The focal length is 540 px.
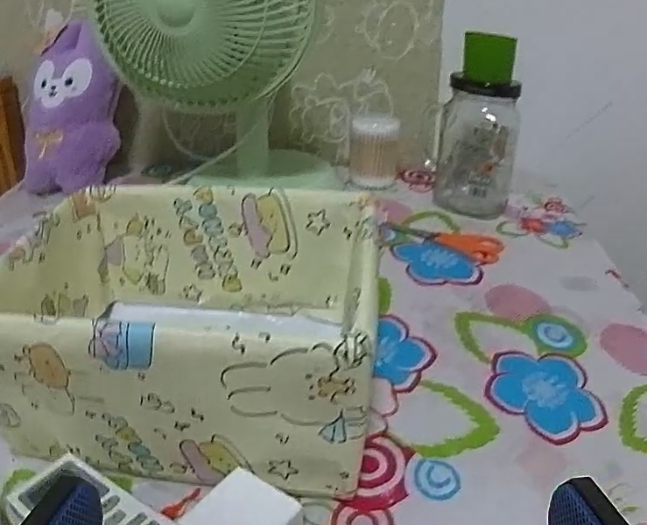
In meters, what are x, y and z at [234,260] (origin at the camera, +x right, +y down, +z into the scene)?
(-0.057, -0.002, 0.342)

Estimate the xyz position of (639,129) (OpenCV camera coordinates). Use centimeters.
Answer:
(41.6, -18.9, 61.5)

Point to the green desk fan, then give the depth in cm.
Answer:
(202, 9), 38.8 cm

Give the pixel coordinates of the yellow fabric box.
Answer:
[172, 393]

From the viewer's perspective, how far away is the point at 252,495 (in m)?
0.22

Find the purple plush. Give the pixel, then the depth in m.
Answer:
[69, 104], 0.555 m

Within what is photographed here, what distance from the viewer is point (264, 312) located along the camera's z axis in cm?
35.6

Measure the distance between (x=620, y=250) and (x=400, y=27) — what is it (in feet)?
1.43

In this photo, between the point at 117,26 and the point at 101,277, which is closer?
the point at 101,277

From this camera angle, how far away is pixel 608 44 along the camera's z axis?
56.9cm

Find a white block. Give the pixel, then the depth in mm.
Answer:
(255, 521), 204 mm

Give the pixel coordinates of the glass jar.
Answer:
(477, 149)

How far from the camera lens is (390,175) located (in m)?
0.60

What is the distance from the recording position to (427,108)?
63.4 cm

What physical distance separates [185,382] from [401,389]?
5.89 inches

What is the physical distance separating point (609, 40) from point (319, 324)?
1.741ft

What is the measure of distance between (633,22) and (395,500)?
2.079ft

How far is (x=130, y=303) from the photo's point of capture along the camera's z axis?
365 millimetres

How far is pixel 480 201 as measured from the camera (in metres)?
0.52

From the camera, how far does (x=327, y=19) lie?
0.59m

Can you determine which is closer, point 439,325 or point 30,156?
point 439,325

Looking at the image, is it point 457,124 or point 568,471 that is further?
point 457,124
